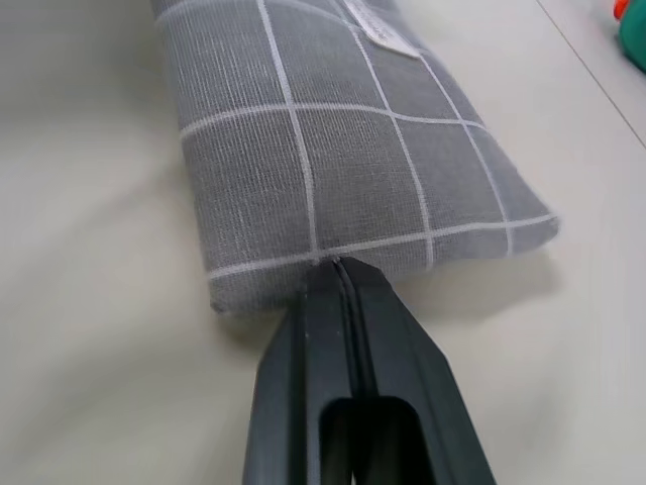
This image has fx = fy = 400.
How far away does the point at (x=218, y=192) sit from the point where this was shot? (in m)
0.092 m
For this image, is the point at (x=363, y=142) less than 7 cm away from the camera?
No
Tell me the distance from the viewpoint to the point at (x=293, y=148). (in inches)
3.8 in
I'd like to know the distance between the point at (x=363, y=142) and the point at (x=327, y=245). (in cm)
3.1 cm
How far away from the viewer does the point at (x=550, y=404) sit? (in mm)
116 mm
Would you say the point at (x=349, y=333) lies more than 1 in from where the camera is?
Yes
